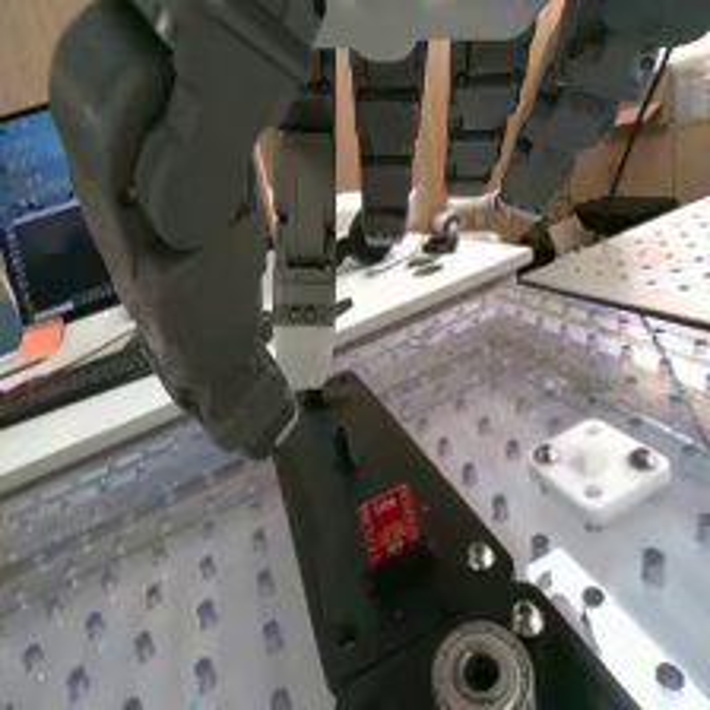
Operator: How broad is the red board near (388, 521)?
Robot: 2.1 centimetres, roughly.
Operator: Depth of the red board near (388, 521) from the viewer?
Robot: I'd say 15.6 centimetres.
